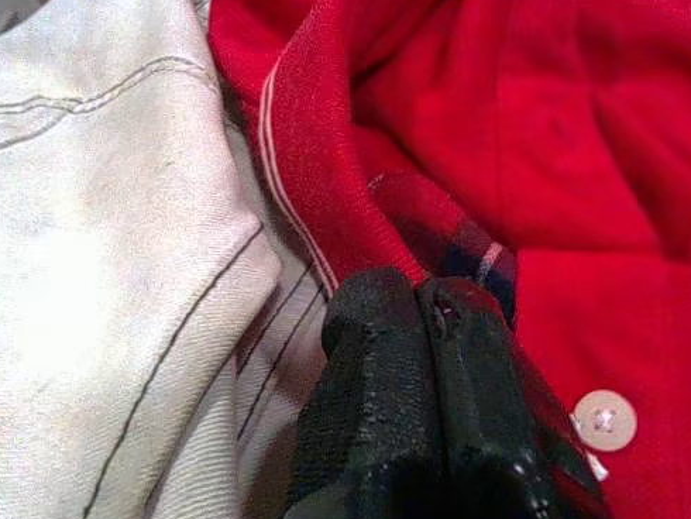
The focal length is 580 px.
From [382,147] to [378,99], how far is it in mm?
15

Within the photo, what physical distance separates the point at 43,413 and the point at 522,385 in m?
0.077

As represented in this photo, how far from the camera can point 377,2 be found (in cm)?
14.4

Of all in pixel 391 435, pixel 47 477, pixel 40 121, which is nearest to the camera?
pixel 391 435

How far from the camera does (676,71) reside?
15.2 centimetres

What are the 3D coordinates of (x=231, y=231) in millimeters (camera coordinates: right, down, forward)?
(-23, -5, 116)

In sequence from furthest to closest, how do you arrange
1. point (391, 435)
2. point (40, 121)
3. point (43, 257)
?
point (40, 121) → point (43, 257) → point (391, 435)

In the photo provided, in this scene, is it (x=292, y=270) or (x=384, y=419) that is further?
(x=292, y=270)

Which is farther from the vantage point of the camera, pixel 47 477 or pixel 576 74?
pixel 576 74

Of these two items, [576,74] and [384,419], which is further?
[576,74]

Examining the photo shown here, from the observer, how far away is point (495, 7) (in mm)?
162

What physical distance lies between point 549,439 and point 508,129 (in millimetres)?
110

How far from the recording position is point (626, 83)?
157 mm

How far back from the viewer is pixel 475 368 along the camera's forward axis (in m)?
0.067

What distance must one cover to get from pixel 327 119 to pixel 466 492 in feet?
0.271

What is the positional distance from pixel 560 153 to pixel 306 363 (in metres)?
0.088

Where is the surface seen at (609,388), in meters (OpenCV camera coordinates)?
(0.055, 0.027, 0.117)

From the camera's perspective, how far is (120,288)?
111 millimetres

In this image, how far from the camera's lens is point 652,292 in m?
0.131

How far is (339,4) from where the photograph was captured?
0.131 m

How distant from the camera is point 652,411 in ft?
0.372

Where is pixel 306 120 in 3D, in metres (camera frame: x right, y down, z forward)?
(-0.008, -0.030, 0.124)

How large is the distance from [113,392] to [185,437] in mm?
14
